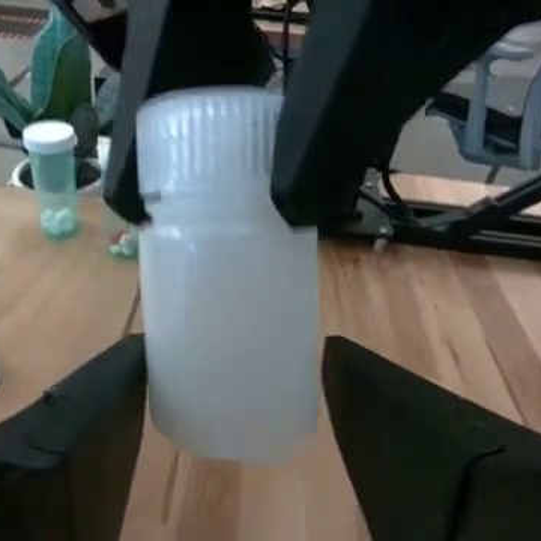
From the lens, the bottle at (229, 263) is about 85 millimeters away.
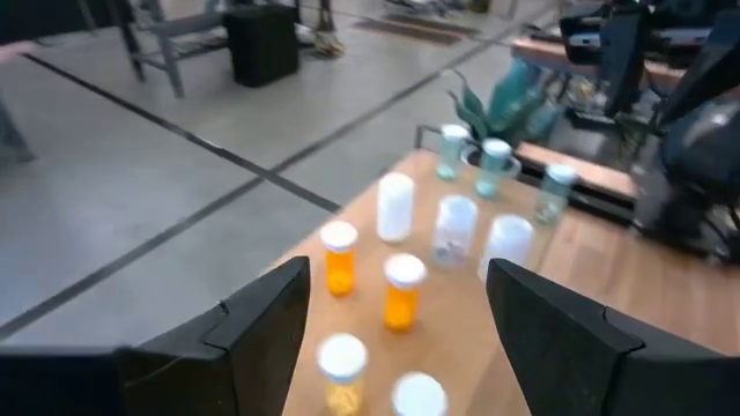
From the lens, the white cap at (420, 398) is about 188 millimeters away.
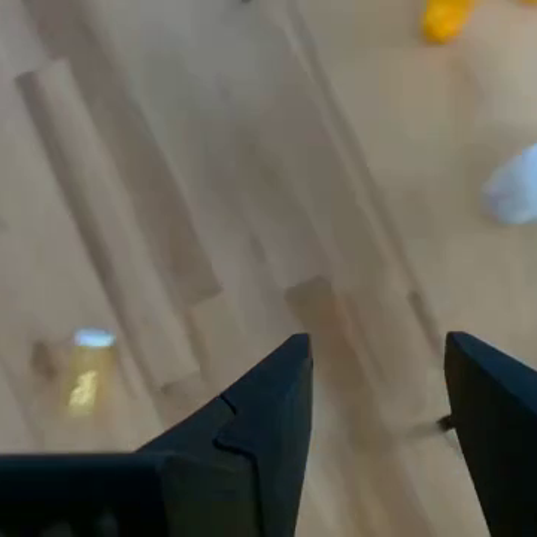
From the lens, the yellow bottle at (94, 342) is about 366 millimeters away.
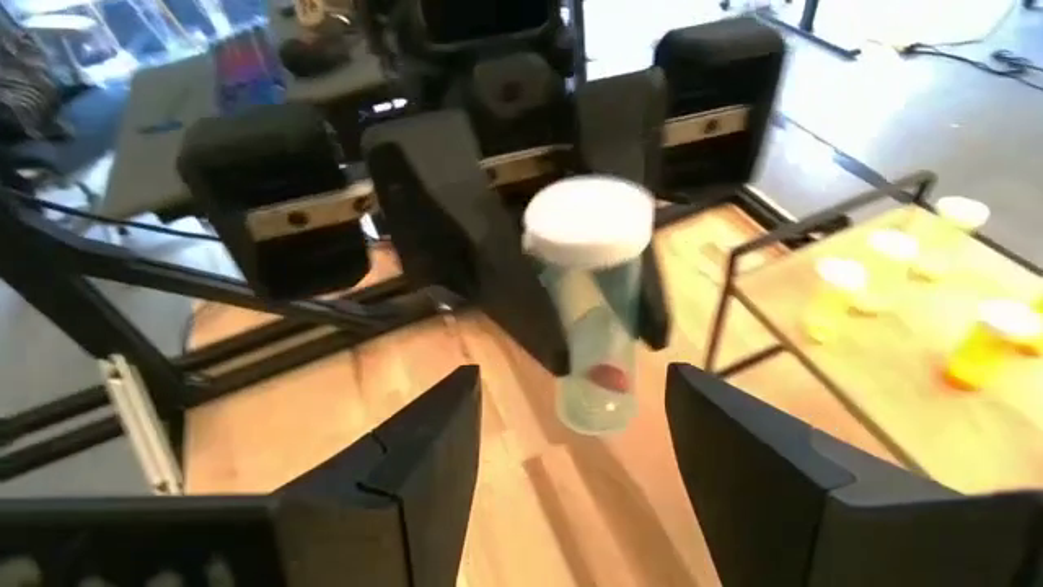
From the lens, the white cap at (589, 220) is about 108 millimeters away.
